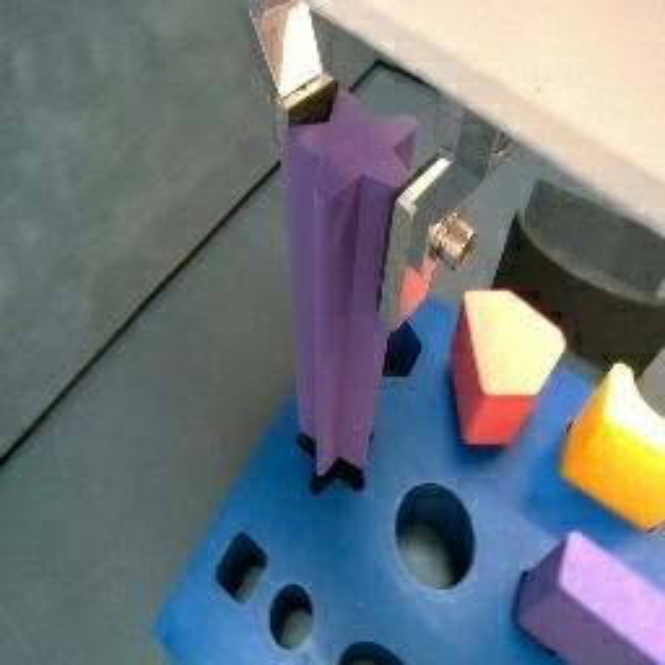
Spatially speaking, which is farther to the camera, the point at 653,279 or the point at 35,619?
the point at 653,279

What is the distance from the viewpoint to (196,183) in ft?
1.30

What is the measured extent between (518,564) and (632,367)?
0.18 meters

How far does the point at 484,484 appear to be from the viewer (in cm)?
23.1

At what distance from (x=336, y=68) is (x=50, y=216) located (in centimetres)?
35.2

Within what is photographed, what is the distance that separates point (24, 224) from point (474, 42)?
0.35 m

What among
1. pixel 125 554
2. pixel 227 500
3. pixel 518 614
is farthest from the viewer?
pixel 125 554

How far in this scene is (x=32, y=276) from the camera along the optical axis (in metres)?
0.31

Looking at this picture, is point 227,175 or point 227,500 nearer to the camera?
point 227,500

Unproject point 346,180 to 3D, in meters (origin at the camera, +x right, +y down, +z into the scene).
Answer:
(0.007, -0.035, 0.123)

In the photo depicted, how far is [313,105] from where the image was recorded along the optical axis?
13.3 cm

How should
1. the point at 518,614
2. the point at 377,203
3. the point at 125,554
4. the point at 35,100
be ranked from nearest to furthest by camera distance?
1. the point at 377,203
2. the point at 518,614
3. the point at 125,554
4. the point at 35,100

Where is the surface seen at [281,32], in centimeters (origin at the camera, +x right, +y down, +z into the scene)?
(-1.3, -6.8, 12.1)

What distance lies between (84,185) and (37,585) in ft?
0.75

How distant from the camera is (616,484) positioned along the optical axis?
8.24 inches

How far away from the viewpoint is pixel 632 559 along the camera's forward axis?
8.23 inches

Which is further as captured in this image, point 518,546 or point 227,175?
point 227,175

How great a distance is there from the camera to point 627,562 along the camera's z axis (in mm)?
208

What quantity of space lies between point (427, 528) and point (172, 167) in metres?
0.32

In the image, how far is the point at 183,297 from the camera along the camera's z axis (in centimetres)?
37.3

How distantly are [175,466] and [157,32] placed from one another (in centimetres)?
30.1

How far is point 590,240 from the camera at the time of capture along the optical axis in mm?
364

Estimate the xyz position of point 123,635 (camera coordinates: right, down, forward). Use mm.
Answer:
(-123, 137, 246)
